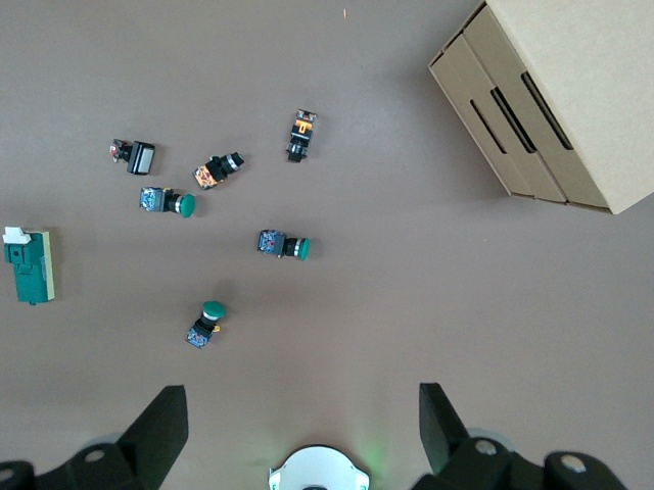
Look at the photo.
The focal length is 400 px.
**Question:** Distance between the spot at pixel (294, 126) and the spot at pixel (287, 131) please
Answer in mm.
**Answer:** About 35 millimetres.

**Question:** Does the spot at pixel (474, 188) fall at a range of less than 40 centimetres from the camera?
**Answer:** Nope.

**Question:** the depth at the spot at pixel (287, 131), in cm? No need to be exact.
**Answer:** About 62 centimetres.

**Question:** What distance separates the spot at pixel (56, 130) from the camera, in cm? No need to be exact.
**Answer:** About 63 centimetres.

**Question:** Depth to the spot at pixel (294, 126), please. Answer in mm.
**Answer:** About 588 millimetres.

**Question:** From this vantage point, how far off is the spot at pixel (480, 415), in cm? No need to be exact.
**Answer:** About 71 centimetres.

